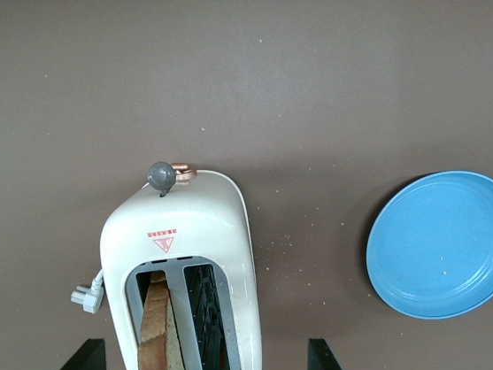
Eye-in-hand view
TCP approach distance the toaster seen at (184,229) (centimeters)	12
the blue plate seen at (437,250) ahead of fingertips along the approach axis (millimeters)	290
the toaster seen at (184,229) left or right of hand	left
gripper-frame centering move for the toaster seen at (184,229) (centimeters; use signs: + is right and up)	(-3, +4)
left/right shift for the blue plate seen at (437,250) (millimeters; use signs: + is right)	+287
